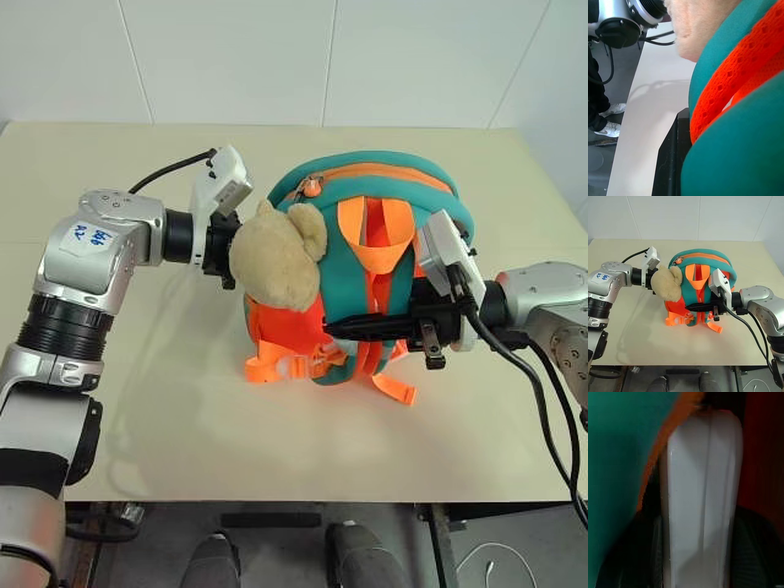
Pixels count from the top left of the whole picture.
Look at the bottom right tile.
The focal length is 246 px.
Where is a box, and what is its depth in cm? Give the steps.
Pixel: (700, 513)
Opposite edges: (664, 513), (732, 520)
Size in the image = √((732 - 664)² + (520 - 513)²) = 68 px
Actual size ≈ 2.1 cm
Distance = focal length × actual size / size in the image = 246 × 2.1 / 68 = 7.6 cm
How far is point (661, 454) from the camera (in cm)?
7.1
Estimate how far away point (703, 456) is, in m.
0.069
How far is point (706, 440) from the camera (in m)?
0.068
